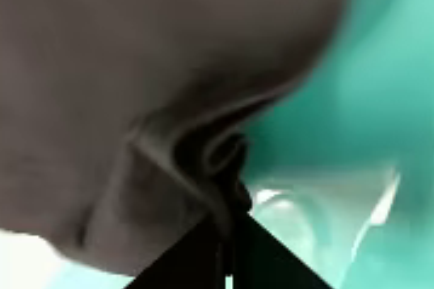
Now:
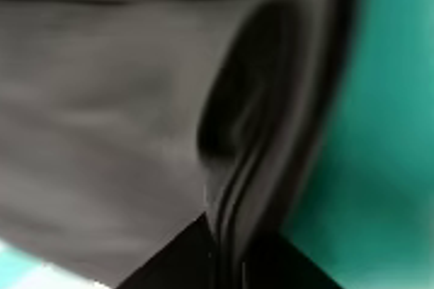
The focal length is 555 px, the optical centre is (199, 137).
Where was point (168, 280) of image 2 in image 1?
on the gripper
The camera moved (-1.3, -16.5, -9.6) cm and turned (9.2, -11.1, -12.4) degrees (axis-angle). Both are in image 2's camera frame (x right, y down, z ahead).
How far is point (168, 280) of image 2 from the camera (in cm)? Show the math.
In image 1: it moves with the camera, so can't triangulate
Depth by eye ≈ 11.5 cm
